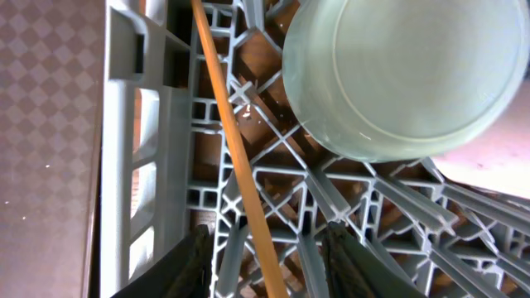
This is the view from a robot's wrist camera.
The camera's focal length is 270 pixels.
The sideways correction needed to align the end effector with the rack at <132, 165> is 6.3 cm left.
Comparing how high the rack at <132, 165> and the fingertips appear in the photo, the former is higher.
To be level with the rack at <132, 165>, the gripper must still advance 4.2 cm.
